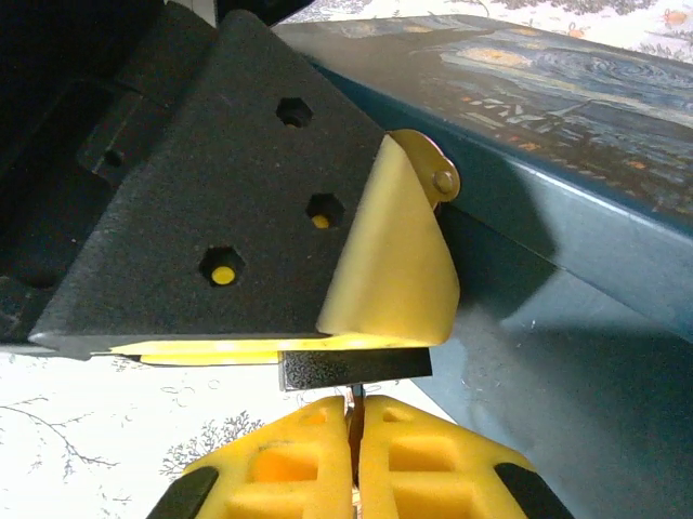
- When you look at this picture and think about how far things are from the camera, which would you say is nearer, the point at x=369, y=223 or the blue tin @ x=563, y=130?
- the point at x=369, y=223
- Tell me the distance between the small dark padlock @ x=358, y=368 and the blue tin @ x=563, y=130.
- 6.5 cm
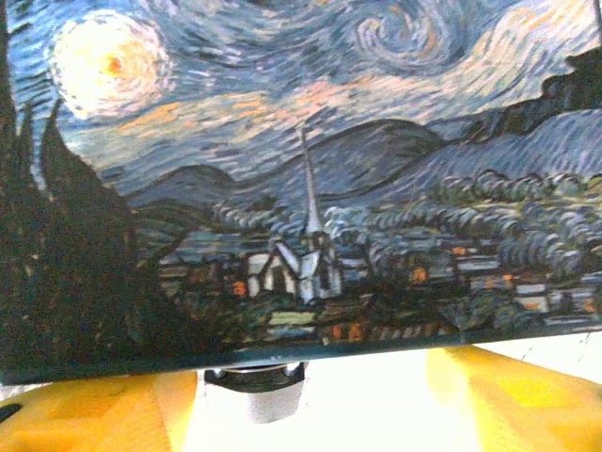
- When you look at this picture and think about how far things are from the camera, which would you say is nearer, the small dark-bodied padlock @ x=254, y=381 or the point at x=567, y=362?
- the small dark-bodied padlock @ x=254, y=381
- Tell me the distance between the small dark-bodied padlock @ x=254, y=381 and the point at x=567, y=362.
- 14.0 cm
